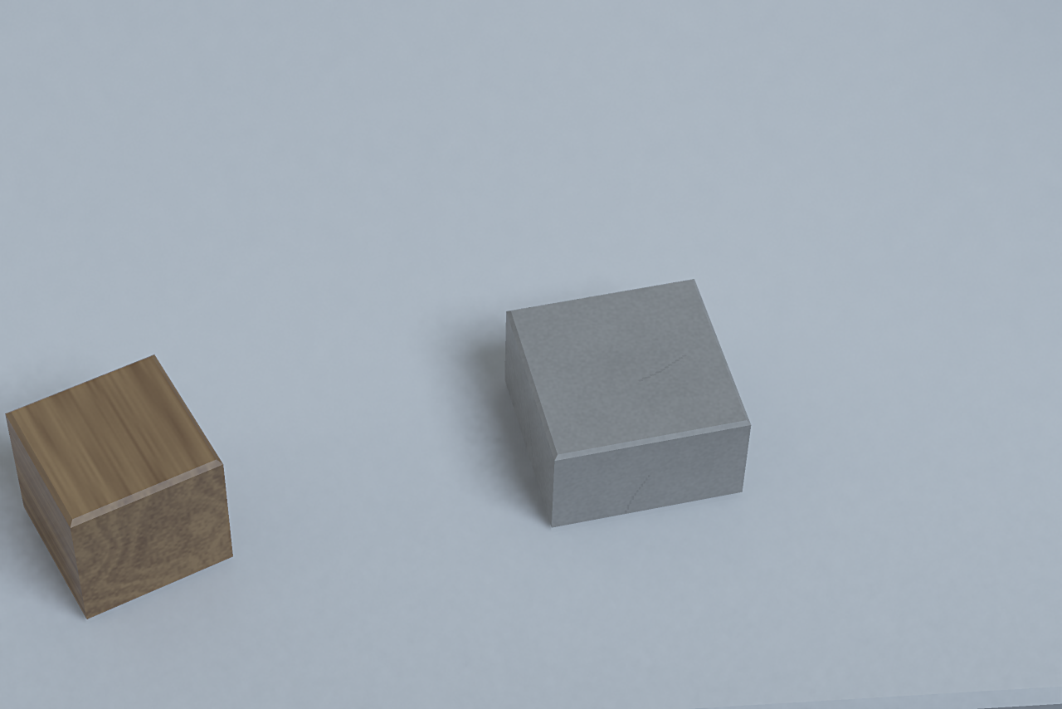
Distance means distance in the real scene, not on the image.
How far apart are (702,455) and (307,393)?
0.237ft

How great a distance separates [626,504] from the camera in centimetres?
45.0

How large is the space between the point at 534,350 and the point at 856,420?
60 millimetres

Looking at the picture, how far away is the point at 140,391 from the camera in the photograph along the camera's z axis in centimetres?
43.4

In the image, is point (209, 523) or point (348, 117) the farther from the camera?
point (348, 117)

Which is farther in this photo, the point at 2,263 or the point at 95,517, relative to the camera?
the point at 2,263

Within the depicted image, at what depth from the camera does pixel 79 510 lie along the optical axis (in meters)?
0.42

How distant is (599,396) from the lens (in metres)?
0.45

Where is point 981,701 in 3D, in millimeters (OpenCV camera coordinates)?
(72, 56, 432)

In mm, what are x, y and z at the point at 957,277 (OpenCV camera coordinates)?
(78, -14, 490)

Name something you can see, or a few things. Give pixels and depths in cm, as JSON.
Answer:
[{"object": "block", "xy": [625, 403], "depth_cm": 44.4}]

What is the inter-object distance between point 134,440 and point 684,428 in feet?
0.29

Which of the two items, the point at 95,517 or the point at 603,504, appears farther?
the point at 603,504

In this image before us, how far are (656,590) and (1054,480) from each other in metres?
0.07

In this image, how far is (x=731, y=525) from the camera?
0.45 meters

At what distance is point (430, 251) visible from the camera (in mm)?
492

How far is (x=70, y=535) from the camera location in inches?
16.49

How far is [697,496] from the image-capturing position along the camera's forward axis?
45.4 centimetres
